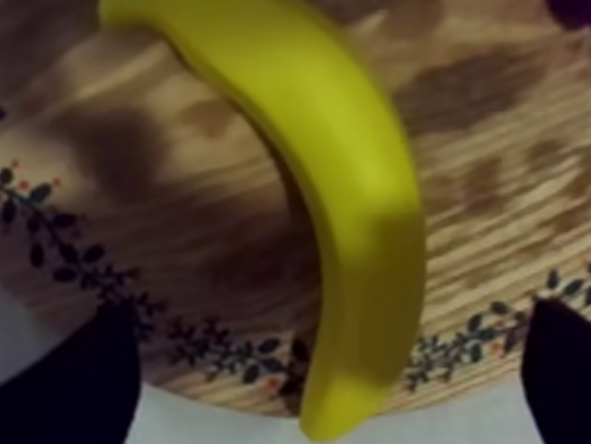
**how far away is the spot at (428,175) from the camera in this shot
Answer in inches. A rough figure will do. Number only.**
8

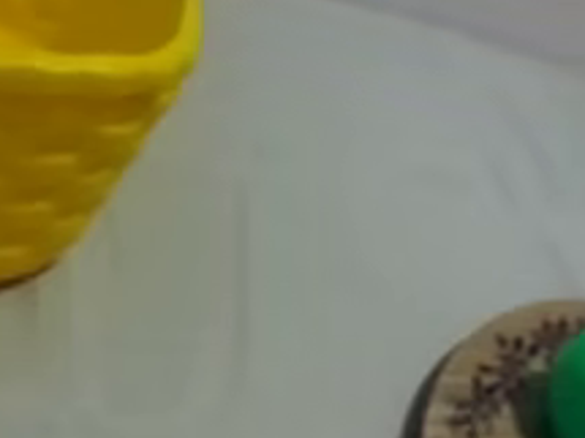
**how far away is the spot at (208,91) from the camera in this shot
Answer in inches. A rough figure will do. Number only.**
23

